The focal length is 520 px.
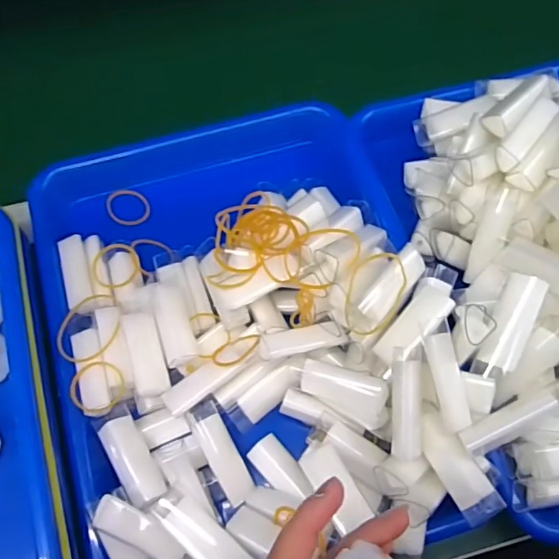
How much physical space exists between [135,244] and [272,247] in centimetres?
11.4

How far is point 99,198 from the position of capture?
0.424m

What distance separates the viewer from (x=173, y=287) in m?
0.357

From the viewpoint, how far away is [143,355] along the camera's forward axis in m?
0.338

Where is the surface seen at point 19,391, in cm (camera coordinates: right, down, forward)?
(-15.4, 6.7, 30.8)

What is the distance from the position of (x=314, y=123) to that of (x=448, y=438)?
0.865 ft

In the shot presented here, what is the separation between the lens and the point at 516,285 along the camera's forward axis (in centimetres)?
29.6

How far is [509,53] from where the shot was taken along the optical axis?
1.428 m

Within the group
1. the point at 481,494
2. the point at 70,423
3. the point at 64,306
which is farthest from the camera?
the point at 64,306

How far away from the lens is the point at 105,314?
14.00 inches

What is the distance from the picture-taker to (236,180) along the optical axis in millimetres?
438

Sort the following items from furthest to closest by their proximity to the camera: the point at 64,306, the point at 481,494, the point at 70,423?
the point at 64,306, the point at 70,423, the point at 481,494

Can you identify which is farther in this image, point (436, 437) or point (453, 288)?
point (453, 288)

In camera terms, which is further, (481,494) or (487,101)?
(487,101)

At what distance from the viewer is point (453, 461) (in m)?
0.283

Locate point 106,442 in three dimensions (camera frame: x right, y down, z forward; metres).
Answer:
(-0.106, 0.101, 0.316)

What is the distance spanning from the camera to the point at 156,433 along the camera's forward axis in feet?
1.140

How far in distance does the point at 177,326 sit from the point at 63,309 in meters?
0.081

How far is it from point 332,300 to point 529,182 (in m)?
0.152

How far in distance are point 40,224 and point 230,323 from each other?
162 millimetres

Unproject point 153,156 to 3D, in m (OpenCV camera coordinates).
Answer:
(-0.103, -0.099, 0.443)

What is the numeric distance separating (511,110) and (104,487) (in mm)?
355

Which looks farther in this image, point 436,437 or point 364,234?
point 364,234
